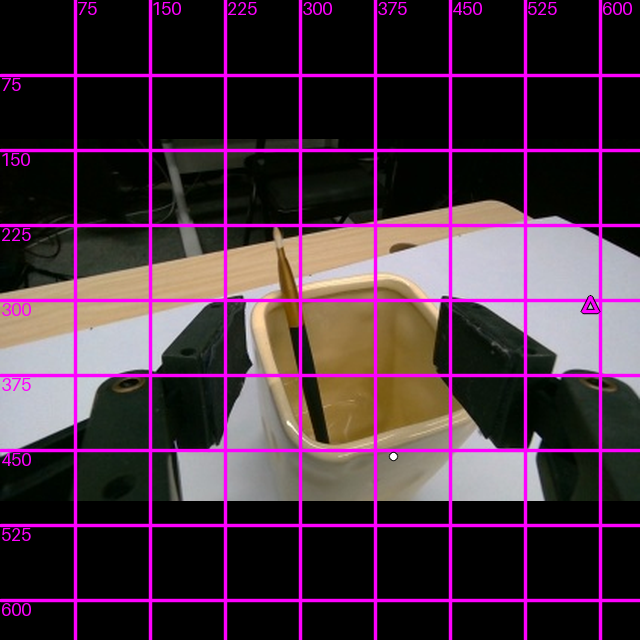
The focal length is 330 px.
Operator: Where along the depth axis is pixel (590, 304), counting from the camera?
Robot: about 33 cm
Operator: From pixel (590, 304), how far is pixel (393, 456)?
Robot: about 34 cm
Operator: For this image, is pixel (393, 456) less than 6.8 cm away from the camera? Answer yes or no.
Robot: no
